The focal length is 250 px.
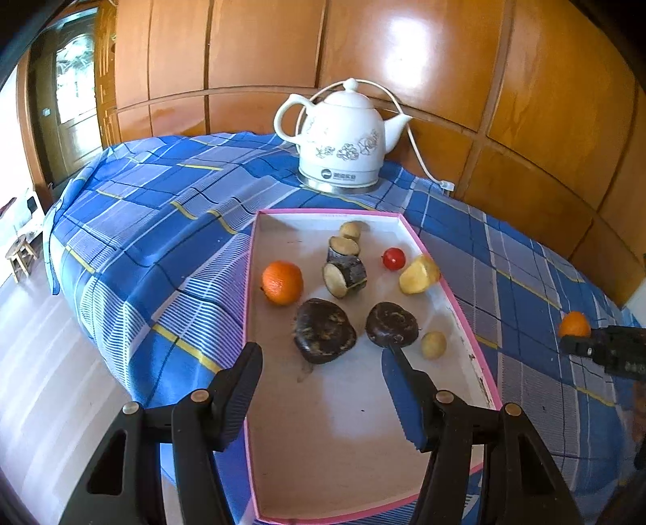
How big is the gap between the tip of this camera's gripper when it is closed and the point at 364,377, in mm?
78

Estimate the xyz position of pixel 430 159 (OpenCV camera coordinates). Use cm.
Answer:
(24.7, -27.5, 47.2)

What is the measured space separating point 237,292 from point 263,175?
0.953 ft

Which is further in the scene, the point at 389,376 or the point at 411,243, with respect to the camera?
the point at 411,243

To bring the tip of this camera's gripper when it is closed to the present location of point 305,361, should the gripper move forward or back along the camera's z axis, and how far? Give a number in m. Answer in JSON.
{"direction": "forward", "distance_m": 0.060}

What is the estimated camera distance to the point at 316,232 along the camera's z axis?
30.6cm

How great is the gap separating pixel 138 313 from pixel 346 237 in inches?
9.50

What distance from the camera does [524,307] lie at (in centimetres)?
27.4

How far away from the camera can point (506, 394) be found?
0.179 m

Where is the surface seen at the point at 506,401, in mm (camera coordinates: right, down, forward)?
(185, 119, 173)

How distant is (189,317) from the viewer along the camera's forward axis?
20.6 centimetres

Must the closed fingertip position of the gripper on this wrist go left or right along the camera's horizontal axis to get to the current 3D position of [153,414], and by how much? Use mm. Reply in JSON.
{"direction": "left", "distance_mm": 58}

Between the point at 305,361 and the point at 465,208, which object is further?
the point at 465,208

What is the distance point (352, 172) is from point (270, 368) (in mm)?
325

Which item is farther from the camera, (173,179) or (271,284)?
(173,179)

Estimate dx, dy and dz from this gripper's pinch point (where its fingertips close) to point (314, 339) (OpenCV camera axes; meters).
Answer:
(-0.004, 0.007, 0.047)

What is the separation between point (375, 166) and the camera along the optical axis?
382 mm

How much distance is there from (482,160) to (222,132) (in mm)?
735

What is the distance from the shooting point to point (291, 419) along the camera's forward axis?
157 mm

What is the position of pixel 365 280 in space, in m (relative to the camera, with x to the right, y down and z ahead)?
(0.042, -0.001, 0.228)

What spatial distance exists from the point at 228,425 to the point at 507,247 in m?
0.509

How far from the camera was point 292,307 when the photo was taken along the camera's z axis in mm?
226

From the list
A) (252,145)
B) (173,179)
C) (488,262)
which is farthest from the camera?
(252,145)

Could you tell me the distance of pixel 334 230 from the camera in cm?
31.2

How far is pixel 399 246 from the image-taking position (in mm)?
304

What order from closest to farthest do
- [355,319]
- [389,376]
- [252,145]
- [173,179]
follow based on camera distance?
[389,376] < [355,319] < [173,179] < [252,145]

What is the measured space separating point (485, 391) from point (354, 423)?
4.56 inches
